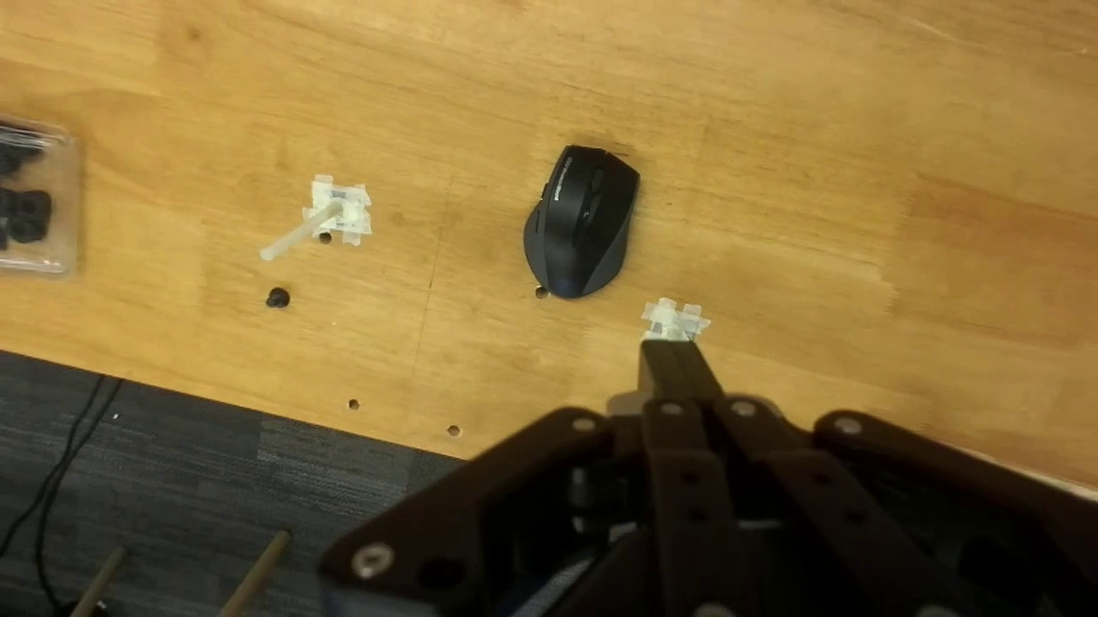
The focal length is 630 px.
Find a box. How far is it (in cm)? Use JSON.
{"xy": [67, 206], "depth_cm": 44.8}
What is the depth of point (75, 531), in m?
1.523
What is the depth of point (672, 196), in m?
0.430
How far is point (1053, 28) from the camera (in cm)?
38.7
